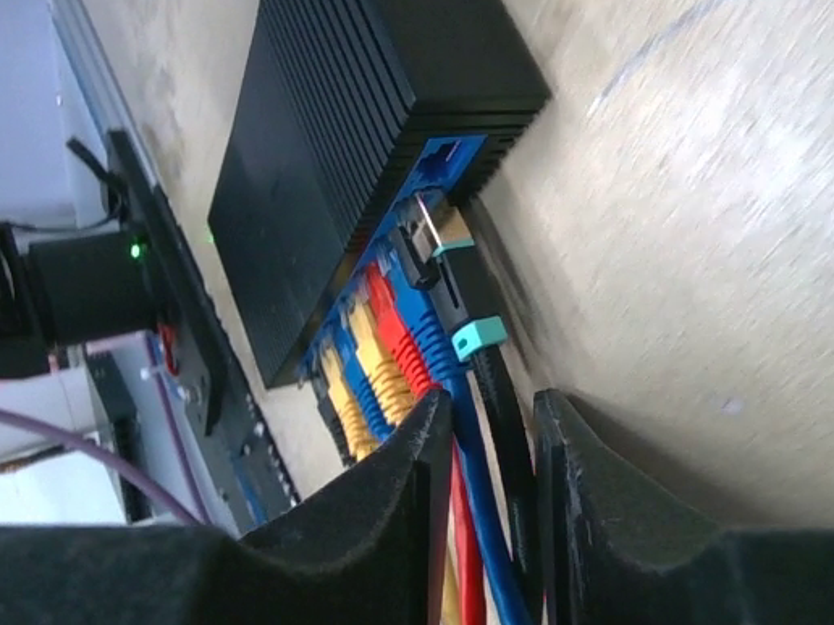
Laterally, the yellow plug at [343, 406] lies away from the gripper tips by 4.3 cm to the left.
I need to move sideways to line up with the red plug at [395, 338], and the move is 2.3 cm to the left.
The axial distance from the jaws to the red plug at [395, 338] is 2.7 cm.
